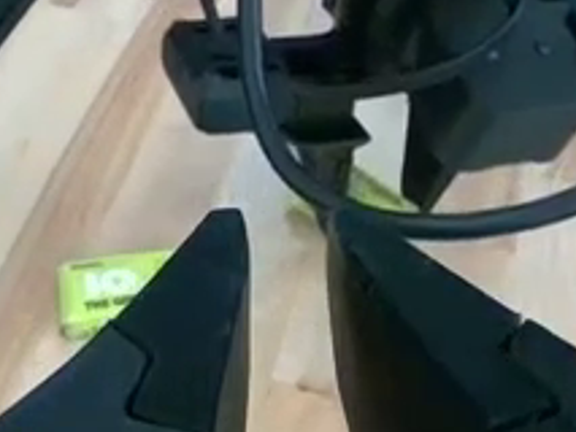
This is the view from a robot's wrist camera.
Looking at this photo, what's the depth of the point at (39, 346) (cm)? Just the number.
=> 34.8
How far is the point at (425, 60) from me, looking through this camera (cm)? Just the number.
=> 26.9
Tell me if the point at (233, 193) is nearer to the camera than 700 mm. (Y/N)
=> Y
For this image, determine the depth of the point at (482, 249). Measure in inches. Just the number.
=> 15.9
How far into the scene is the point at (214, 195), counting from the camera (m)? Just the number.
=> 0.405
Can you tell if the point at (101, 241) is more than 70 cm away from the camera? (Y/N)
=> N
